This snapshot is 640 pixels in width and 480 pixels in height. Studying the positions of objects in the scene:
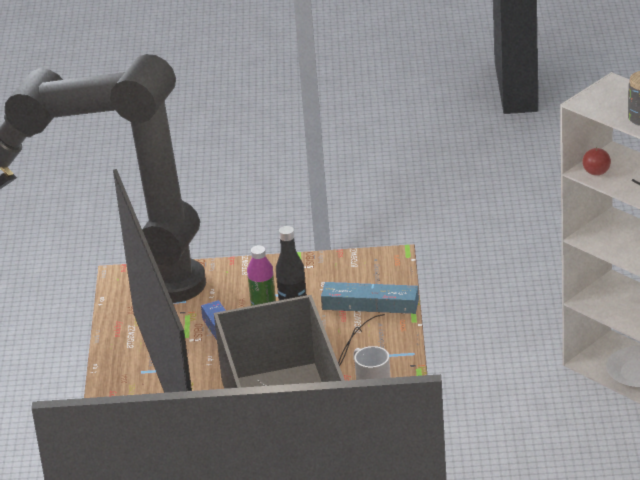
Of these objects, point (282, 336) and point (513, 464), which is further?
point (513, 464)

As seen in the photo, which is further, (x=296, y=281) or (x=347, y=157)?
(x=347, y=157)

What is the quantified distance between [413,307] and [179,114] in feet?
8.250

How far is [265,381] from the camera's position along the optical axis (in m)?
4.500

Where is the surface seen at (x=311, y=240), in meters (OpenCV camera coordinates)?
(-0.024, 0.001, 6.385)

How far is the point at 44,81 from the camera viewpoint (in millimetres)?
4689

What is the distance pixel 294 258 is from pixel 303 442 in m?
0.704

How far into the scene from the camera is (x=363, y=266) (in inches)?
189.67

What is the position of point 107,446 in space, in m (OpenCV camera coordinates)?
(-0.376, 0.366, 3.933)

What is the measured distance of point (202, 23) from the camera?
7511 millimetres

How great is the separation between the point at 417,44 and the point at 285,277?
283.8 centimetres

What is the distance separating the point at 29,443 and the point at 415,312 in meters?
1.460

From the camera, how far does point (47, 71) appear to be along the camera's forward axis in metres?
4.716

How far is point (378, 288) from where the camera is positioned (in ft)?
15.364

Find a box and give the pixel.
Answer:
(370, 297)

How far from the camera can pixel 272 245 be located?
6378 mm

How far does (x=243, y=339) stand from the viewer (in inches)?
175.82

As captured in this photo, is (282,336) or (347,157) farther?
(347,157)
